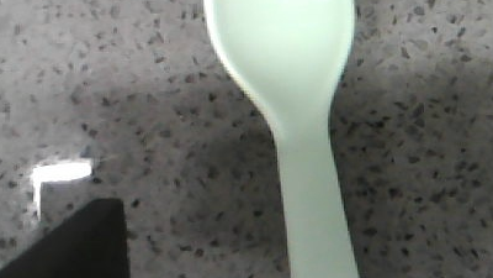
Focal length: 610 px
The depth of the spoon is 13.3 centimetres.
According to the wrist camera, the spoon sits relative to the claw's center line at 3.7 centimetres up.
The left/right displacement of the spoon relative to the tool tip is 0.7 centimetres to the left.
